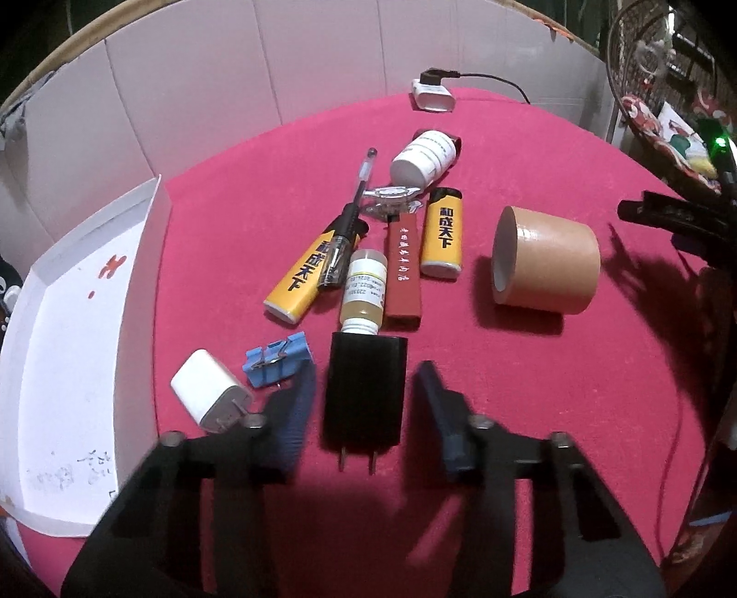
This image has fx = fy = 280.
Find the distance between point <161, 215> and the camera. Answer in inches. 8.1 inches
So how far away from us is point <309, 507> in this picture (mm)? 93 millimeters
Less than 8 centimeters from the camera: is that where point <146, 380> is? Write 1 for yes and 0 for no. 0
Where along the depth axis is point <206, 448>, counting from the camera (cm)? 6.3 centimeters
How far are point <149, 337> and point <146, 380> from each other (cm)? 3.2 centimeters
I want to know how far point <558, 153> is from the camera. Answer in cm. 25.1 centimeters
